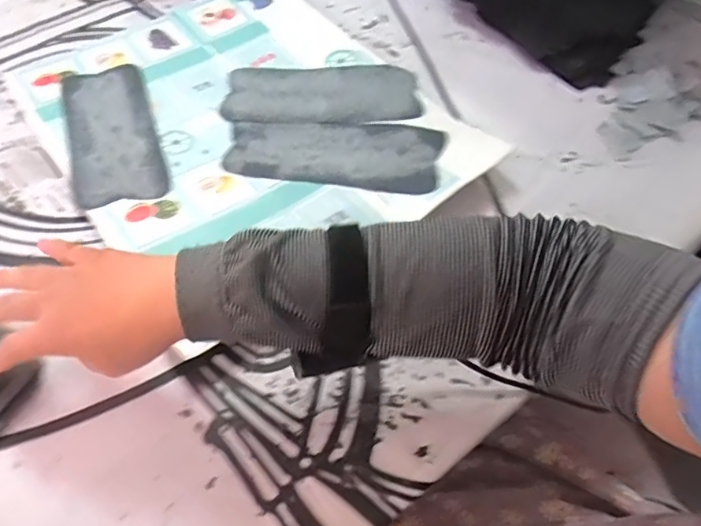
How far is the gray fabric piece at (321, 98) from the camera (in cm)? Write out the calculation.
Edge pixels: (220, 105), (419, 100)
Actual span ≈ 24.1 cm
Span in pixels = √((419 − 220)² + (105 − 100)²) = 199 px
Focal length ≈ 510 px
Depth = focal length × actual span / span in pixels = 510 × 24.1 / 199 = 61.8 cm
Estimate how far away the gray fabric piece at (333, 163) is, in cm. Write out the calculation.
Edge pixels: (224, 155), (438, 176)
Actual span ≈ 23.5 cm
Span in pixels = √((438 − 224)² + (176 − 155)²) = 215 px
Depth = focal length × actual span / span in pixels = 510 × 23.5 / 215 = 55.7 cm
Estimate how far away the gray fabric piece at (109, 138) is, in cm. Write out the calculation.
Edge pixels: (118, 65), (141, 200)
Actual span ≈ 15.6 cm
Span in pixels = √((141 − 118)² + (200 − 65)²) = 137 px
Depth = focal length × actual span / span in pixels = 510 × 15.6 / 137 = 58.1 cm
